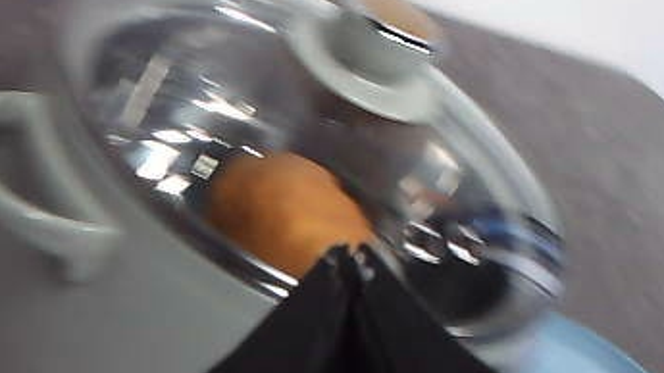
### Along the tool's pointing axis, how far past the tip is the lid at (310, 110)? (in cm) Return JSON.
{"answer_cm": 22.6}

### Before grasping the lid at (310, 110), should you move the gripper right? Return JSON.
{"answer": false}

